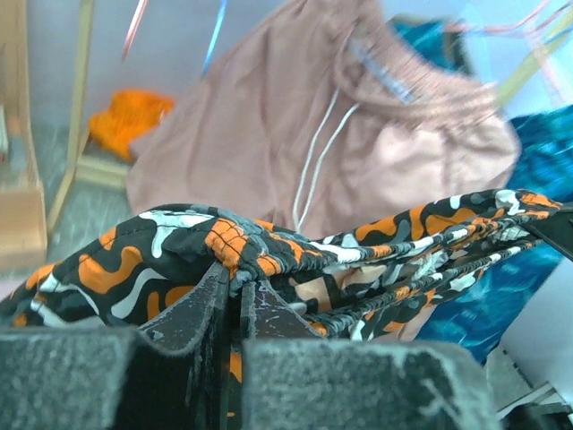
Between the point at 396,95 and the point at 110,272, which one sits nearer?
the point at 110,272

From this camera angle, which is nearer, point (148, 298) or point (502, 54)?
point (148, 298)

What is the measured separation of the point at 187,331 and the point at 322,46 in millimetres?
586

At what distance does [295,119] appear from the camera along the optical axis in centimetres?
63.7

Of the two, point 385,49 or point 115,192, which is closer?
point 385,49

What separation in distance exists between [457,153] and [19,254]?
0.562 metres

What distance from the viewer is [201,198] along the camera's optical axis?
64.6 centimetres

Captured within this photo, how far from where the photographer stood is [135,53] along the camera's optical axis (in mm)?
669

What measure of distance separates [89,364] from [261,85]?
2.085 feet

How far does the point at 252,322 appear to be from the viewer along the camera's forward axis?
83 millimetres

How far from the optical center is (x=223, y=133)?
634 mm

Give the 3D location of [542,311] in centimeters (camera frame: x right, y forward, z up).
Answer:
(51.2, 81.0, -19.4)

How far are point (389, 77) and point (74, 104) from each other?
1.449 feet

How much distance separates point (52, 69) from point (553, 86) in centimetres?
76.0

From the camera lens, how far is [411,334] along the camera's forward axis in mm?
551

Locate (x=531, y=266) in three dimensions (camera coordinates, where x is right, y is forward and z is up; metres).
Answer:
(0.305, 0.503, -0.065)

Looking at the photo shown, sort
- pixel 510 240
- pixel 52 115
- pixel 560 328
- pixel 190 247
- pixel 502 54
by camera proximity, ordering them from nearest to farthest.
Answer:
1. pixel 190 247
2. pixel 510 240
3. pixel 502 54
4. pixel 52 115
5. pixel 560 328

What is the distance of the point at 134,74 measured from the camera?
2.279 ft

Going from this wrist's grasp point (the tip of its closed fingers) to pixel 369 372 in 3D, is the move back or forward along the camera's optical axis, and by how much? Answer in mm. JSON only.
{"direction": "back", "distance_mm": 116}

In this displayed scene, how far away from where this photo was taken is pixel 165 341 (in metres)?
0.069

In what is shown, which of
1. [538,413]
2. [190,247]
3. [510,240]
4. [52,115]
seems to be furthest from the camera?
[52,115]

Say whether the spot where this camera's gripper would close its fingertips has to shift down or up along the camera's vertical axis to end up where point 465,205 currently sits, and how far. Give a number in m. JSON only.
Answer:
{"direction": "up", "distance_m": 0.025}

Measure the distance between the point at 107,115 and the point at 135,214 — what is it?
21.2 cm

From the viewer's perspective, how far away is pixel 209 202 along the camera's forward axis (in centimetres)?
64.4

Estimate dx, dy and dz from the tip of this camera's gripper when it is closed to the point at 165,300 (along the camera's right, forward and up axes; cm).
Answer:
(-3.1, 0.4, -1.6)

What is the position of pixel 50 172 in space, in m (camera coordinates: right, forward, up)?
(-0.387, 0.603, 0.070)

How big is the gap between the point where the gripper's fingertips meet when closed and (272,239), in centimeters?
1.5
